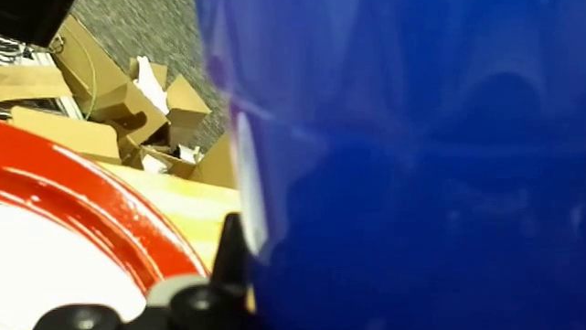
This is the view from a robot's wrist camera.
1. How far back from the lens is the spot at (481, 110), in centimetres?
8.0 cm
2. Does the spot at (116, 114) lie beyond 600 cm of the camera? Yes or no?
no
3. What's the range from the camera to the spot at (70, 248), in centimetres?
39.9 cm
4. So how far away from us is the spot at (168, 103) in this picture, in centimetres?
284.1 cm
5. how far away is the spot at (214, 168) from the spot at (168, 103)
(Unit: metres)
0.358 m
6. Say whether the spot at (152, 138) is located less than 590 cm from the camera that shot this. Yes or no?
yes
